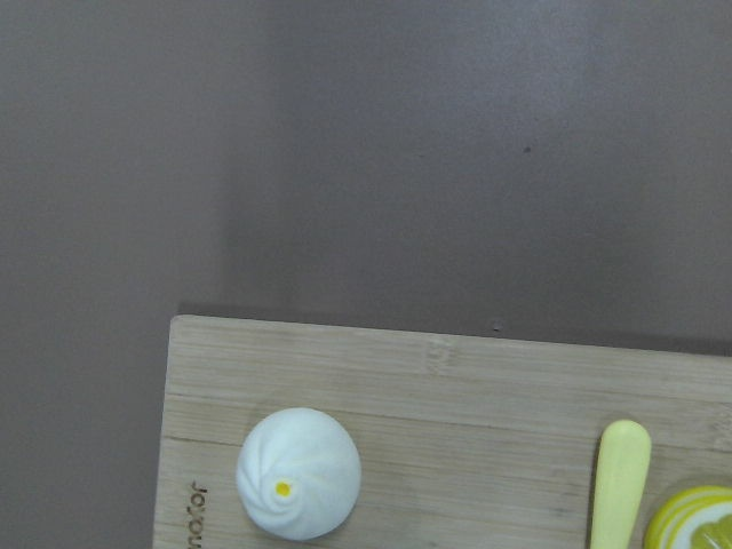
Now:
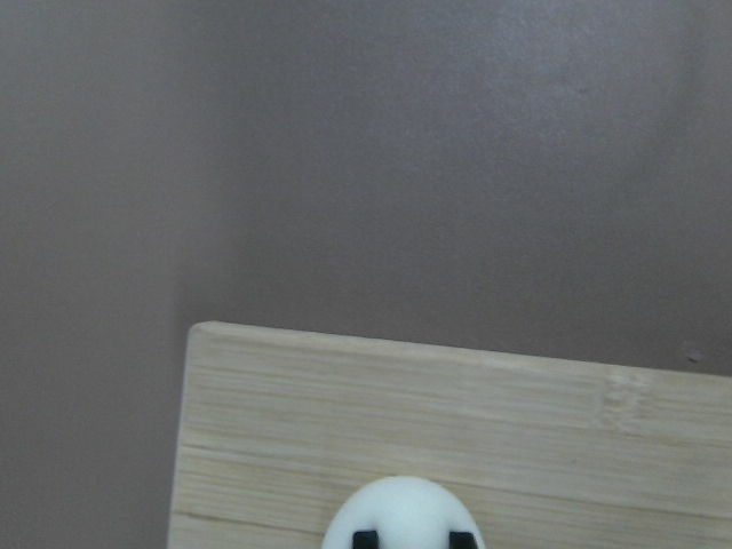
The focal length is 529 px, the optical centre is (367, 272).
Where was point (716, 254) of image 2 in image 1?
[508, 261]
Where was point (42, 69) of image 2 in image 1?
[75, 152]
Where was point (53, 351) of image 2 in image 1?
[85, 339]
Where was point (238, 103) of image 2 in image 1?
[201, 172]
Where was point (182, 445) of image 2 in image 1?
[167, 393]
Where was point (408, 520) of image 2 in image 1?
[299, 428]
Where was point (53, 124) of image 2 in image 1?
[82, 188]
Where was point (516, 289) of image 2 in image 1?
[382, 288]
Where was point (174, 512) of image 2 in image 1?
[163, 437]
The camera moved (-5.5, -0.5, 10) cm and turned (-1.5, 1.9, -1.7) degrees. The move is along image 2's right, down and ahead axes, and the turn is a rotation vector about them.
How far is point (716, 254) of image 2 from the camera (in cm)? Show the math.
Same point in image 1: (508, 261)
Lens distortion: small
With the camera's turn undone = (508, 261) rotated by (1.5, -1.9, 1.7) degrees = (490, 251)
Disparity in x = 490 - 716 = -226 px
Pixels from centre = 490 - 367 = 123 px
Depth = (focal length · move right - pixels from centre · move ahead) / disparity = (529 · (-5.5) - 123 · 10) / (-226) = (-2909.5 - 1230) / (-226) = -4139.5 / (-226) = 18.3 cm
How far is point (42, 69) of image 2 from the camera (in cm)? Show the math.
Same point in image 1: (75, 152)
Lens distortion: small
With the camera's turn undone = (75, 152) rotated by (1.5, -1.9, 1.7) degrees = (54, 126)
Disparity in y = 126 - 69 = 57 px
Pixels from centre = 126 - 272 = -146 px
Depth = (focal length · move down - pixels from centre · move ahead) / disparity = (529 · (-0.5) - (-146) · 10) / 57 = (-264.5 - (-1460)) / 57 = 1195.5 / 57 = 21.0 cm
